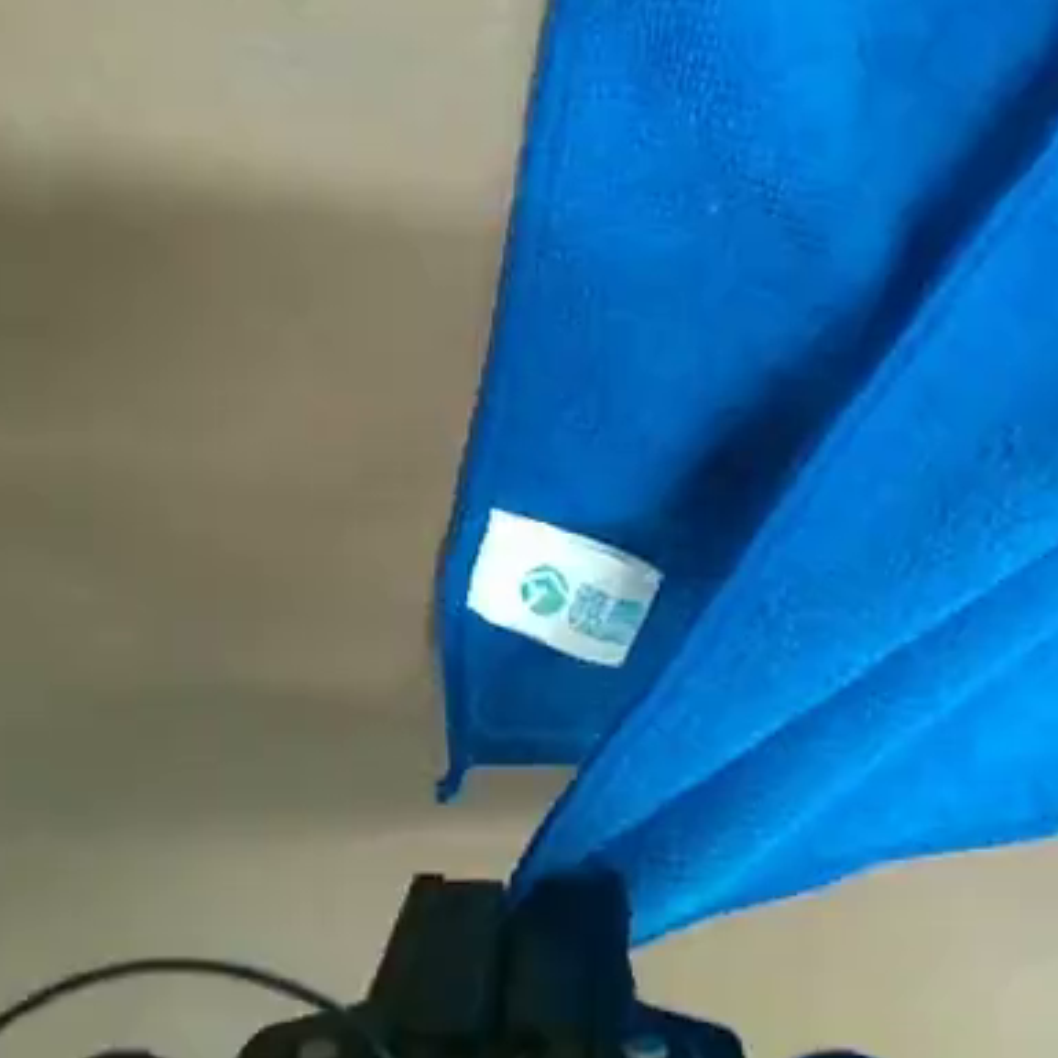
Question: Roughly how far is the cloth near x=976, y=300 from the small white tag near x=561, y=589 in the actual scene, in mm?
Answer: 93 mm

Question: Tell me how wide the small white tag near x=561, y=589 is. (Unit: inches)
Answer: 0.8 in

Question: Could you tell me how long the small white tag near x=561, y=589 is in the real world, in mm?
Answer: 34 mm

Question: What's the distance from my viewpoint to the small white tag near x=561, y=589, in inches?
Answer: 7.8 in

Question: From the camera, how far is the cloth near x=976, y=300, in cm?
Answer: 19.4 cm

